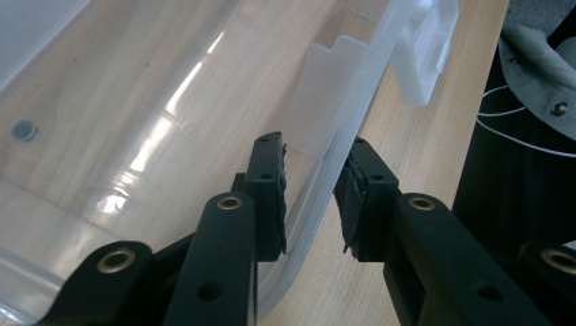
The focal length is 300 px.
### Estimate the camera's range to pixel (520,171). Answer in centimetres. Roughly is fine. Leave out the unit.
22

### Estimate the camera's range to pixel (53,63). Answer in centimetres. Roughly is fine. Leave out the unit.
18

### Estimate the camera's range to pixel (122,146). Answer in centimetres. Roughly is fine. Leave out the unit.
17

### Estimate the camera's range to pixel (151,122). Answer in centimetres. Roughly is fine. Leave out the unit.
18

